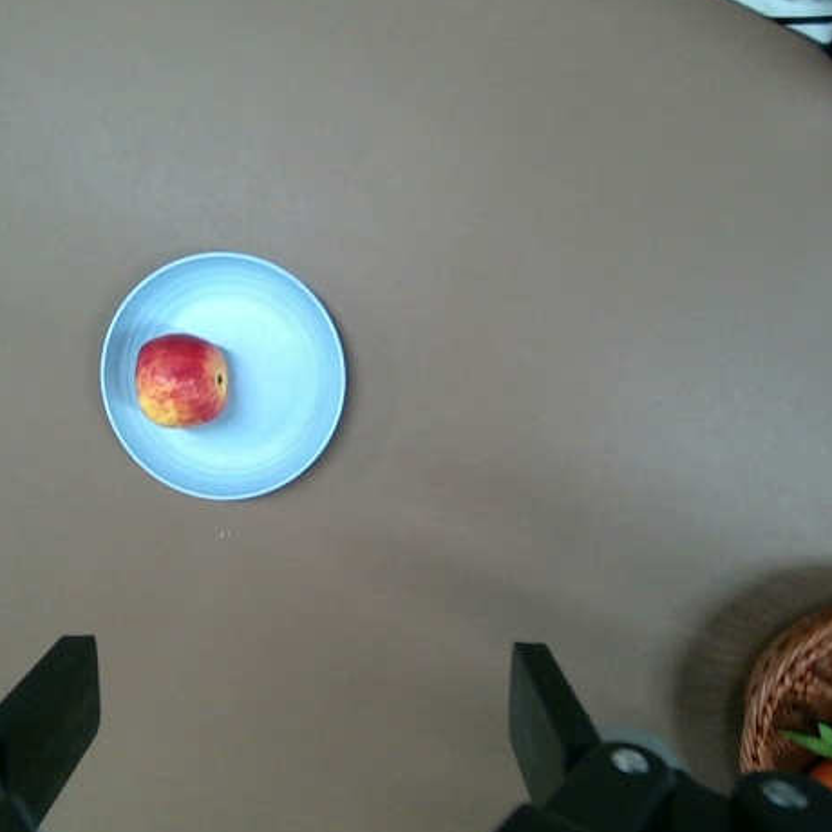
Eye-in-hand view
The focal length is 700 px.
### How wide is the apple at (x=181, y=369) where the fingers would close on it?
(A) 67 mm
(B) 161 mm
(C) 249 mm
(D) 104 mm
(A)

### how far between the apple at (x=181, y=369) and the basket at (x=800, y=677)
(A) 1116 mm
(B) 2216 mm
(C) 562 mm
(C)

